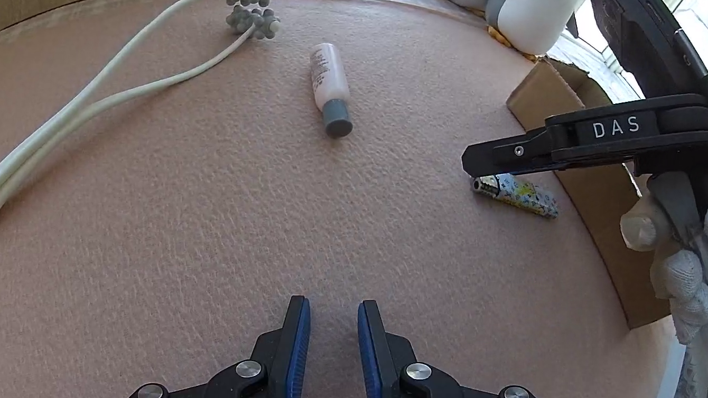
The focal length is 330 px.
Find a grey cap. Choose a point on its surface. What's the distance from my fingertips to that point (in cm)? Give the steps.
Where the fingertips would meet: pixel (333, 306), depth: about 13.1 cm
Grey cap: pixel (336, 115), depth: about 16.6 cm
Ahead = object depth - fingertip depth = 16.6 - 13.1 = 3.5 cm
Right of the fingertips: about 0.1 cm
Down from the fingertips: about -9.1 cm
Distance = sqrt(ahead^2 + right^2 + down^2) = sqrt(3.5^2 + 0.1^2 + (-9.1)^2) = 9.8 cm
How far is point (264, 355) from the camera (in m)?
0.087
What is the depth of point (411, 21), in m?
0.300
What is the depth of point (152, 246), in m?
0.121
